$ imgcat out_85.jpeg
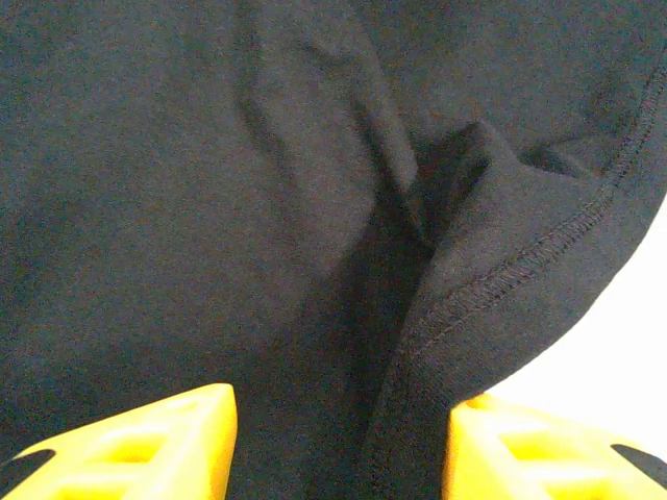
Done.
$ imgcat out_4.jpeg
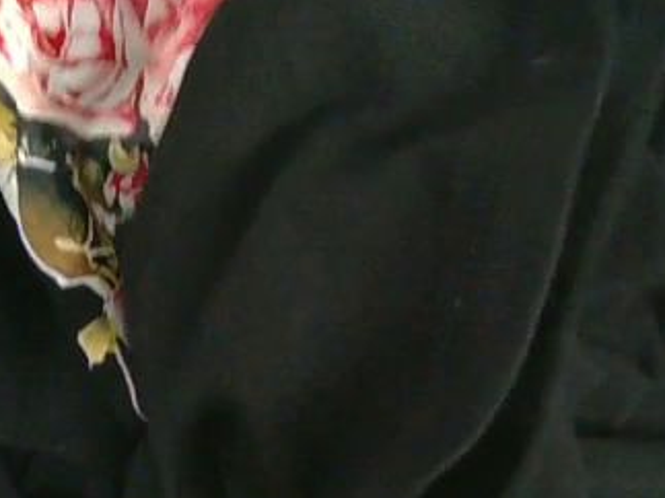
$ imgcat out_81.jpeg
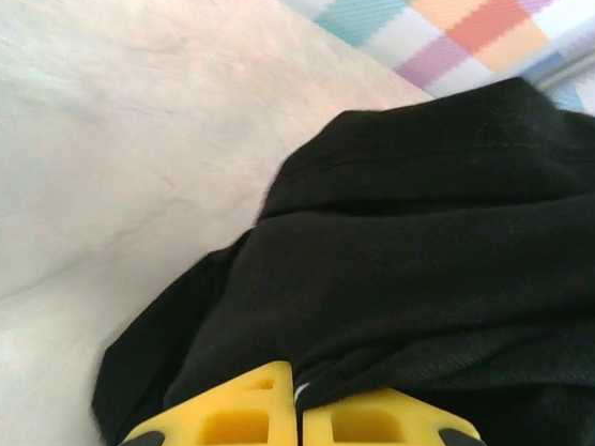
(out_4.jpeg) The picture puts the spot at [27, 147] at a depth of 7.7 in.
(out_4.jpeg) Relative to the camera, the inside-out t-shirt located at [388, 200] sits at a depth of 6.4 in.
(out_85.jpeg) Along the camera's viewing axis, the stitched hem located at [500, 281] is 3.5 in out.
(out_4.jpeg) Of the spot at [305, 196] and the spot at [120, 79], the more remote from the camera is the spot at [120, 79].
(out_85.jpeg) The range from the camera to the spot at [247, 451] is 5.0 in.
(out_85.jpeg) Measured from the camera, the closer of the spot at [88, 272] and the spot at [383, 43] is the spot at [88, 272].
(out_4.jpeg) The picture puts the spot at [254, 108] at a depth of 6.6 in.
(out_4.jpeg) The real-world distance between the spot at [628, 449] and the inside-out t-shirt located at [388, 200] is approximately 7.9 in.
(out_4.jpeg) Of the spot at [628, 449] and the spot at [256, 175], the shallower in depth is the spot at [256, 175].
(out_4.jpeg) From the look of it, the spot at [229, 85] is 6.7 in from the camera.
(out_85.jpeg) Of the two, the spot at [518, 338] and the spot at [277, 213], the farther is the spot at [277, 213].
